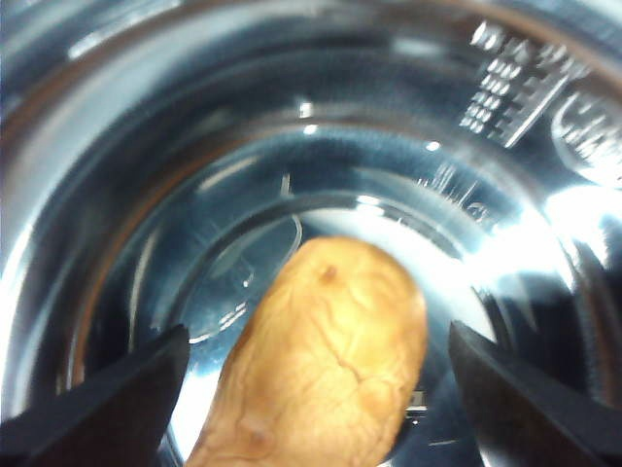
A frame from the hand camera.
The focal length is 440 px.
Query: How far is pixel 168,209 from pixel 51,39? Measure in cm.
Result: Approximately 7.2 centimeters.
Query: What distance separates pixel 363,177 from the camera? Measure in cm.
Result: Roughly 17.3 centimeters.
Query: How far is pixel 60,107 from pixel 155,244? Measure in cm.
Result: About 6.3 centimeters apart.
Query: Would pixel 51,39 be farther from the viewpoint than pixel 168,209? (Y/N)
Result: N
